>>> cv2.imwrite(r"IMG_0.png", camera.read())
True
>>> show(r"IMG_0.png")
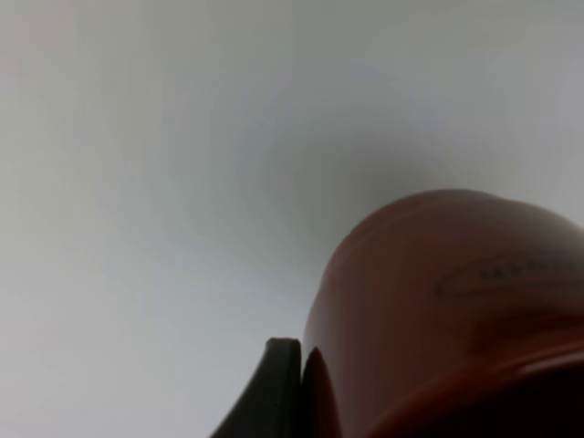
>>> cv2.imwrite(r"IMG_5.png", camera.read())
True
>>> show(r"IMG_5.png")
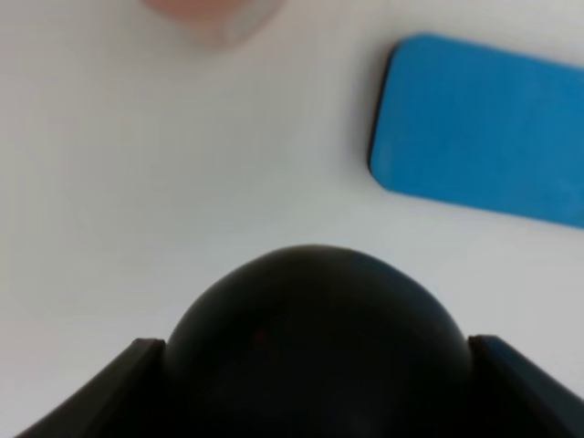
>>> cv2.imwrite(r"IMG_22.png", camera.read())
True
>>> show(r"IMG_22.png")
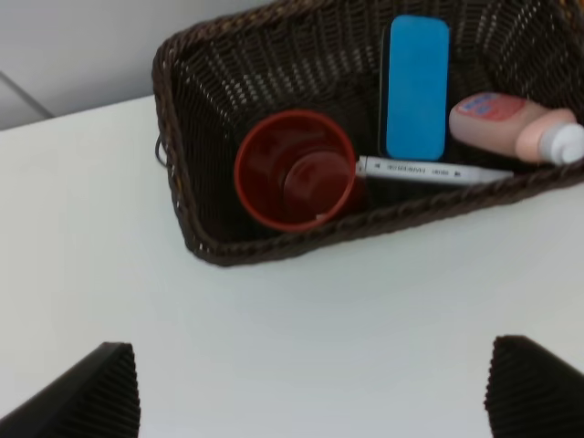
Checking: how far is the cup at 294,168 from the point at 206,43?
0.116 meters
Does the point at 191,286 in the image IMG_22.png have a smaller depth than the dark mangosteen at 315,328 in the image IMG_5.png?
no
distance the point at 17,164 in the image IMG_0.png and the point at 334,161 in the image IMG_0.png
0.108 meters
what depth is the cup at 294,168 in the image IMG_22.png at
0.445 meters
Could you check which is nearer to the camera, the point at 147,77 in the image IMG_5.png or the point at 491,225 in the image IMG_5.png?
the point at 147,77 in the image IMG_5.png
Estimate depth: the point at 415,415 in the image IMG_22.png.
0.406 meters
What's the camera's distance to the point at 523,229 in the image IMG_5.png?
0.214 meters
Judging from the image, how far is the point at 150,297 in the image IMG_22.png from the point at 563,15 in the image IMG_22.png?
0.369 meters
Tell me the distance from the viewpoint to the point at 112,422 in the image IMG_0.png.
0.218 meters
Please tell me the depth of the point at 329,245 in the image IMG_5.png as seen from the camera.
0.216 meters
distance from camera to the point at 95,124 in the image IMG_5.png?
0.187 meters
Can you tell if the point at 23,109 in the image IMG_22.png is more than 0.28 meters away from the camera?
yes
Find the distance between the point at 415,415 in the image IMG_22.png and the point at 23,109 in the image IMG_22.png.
0.455 meters
